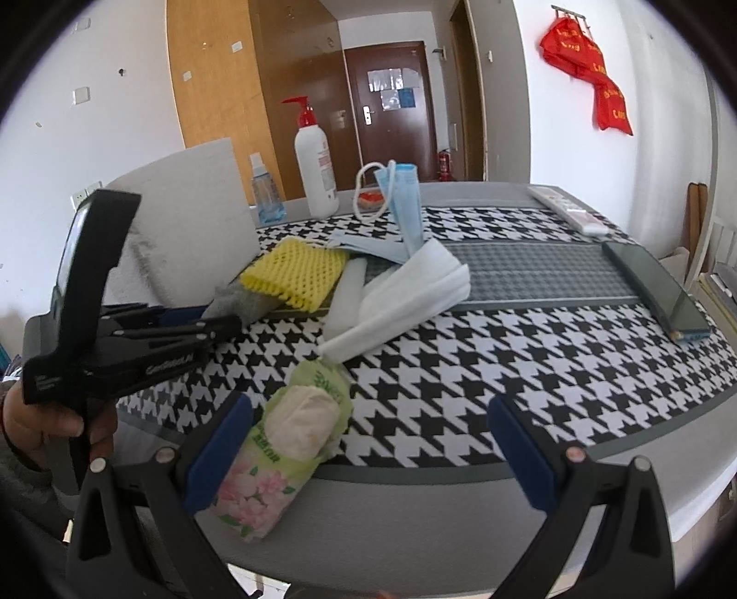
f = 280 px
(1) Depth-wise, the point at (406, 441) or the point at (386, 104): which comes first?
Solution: The point at (406, 441) is nearer.
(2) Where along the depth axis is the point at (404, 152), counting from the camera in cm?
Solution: I'd estimate 331.4 centimeters.
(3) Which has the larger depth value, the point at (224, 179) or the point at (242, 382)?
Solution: The point at (224, 179) is deeper.
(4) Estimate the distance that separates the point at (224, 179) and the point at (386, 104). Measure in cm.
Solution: Roughly 369.1 centimeters in a straight line.
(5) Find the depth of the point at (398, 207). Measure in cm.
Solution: Close to 21.7 centimeters.
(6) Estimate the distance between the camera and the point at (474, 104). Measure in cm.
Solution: Its depth is about 194.0 centimeters.
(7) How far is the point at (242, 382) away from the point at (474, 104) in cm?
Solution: About 284.8 centimeters apart.
